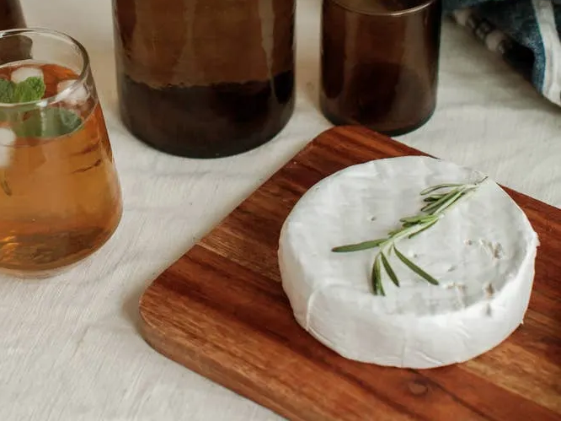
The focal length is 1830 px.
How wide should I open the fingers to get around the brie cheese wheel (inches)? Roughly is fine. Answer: 4in
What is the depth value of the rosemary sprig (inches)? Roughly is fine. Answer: 33in
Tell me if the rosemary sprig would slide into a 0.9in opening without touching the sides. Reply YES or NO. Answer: NO
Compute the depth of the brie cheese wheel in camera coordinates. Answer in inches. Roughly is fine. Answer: 33in
